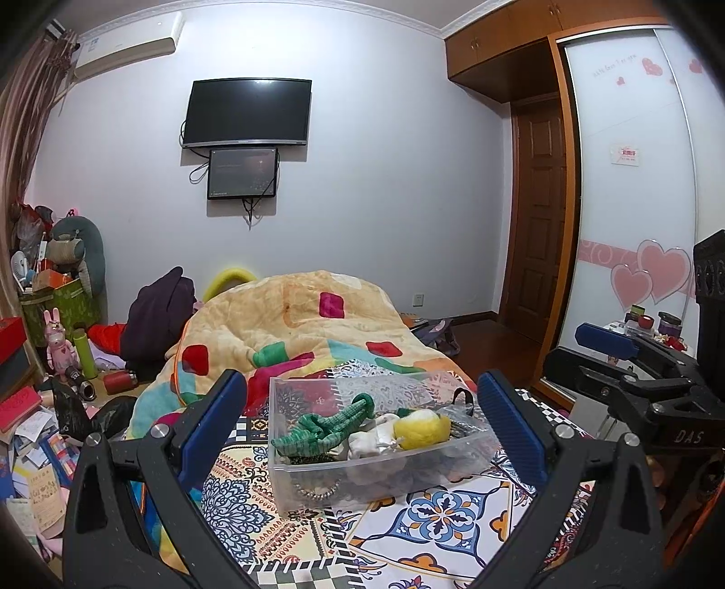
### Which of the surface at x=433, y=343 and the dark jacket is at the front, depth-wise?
the dark jacket

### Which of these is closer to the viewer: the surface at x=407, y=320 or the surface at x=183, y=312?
the surface at x=183, y=312

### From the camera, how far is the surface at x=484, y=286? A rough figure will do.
roughly 230 centimeters

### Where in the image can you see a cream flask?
not in this picture

